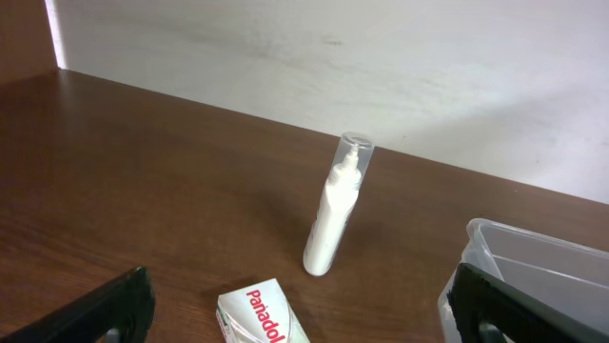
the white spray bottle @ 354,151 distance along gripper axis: 16.8 centimetres
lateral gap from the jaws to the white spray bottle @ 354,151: right: 4.1 centimetres
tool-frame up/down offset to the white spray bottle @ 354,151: down: 2.6 centimetres
